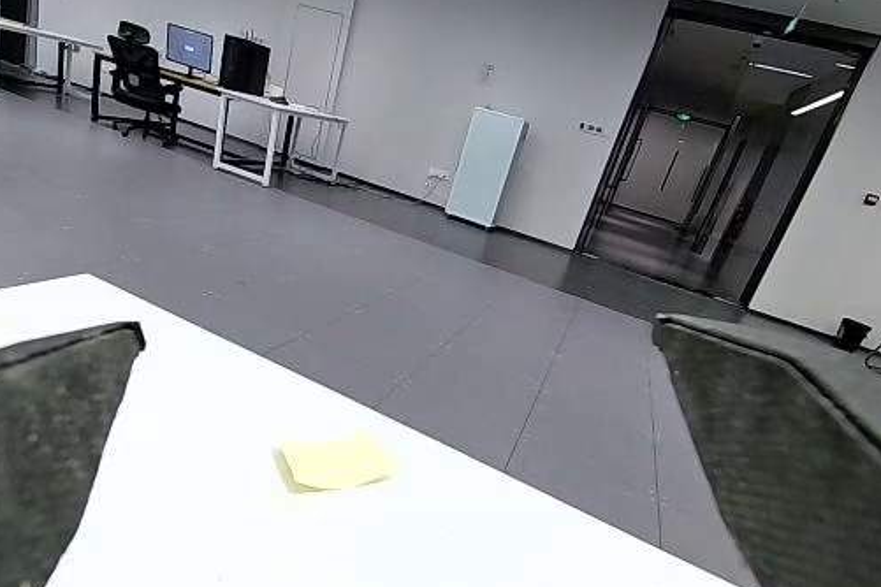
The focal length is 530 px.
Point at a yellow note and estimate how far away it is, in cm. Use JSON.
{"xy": [334, 464], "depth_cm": 41.2}
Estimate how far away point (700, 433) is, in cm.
8.3
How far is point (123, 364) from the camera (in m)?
0.091
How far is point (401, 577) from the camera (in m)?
0.333
